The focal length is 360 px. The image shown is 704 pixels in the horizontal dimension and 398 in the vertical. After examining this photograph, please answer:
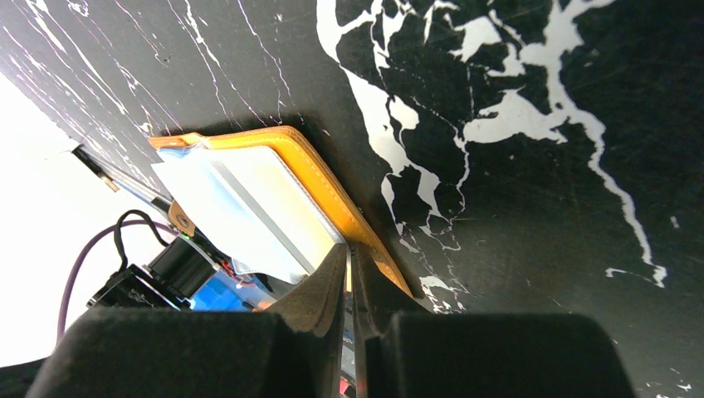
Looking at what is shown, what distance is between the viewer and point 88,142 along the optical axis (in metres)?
0.434

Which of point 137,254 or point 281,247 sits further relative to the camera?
point 137,254

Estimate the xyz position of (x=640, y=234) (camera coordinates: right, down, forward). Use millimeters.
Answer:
(54, 6, 67)

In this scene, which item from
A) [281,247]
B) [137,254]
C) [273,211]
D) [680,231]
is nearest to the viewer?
[680,231]

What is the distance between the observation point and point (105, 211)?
2.035 feet

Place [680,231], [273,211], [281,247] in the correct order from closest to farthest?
1. [680,231]
2. [273,211]
3. [281,247]

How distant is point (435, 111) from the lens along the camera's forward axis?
7.5 cm

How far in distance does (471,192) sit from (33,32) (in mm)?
275

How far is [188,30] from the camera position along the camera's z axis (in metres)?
0.109

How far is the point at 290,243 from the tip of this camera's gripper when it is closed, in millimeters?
39

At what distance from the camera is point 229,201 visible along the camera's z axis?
0.592ft

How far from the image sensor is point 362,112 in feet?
0.293

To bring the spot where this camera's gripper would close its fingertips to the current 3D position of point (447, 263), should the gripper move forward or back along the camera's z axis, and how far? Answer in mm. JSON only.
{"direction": "back", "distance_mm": 29}

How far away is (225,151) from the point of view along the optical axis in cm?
14.0

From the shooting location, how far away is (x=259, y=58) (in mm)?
98

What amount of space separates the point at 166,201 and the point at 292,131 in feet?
1.305

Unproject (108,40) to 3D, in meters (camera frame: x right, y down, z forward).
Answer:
(-0.106, -0.070, 0.154)

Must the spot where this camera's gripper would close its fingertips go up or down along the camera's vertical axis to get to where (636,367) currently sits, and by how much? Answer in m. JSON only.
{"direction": "down", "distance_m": 0.027}

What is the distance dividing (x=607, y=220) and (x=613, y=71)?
0.032 m

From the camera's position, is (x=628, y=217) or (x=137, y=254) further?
(x=137, y=254)

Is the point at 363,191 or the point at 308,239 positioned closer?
the point at 363,191

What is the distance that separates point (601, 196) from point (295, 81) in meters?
0.075

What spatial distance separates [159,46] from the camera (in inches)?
5.07

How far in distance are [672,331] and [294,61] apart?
0.359 ft

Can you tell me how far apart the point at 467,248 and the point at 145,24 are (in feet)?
0.429

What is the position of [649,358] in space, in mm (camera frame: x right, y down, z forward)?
(78, 41, 93)

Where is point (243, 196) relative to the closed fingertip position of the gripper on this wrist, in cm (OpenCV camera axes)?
(-4.7, -2.2, 1.4)
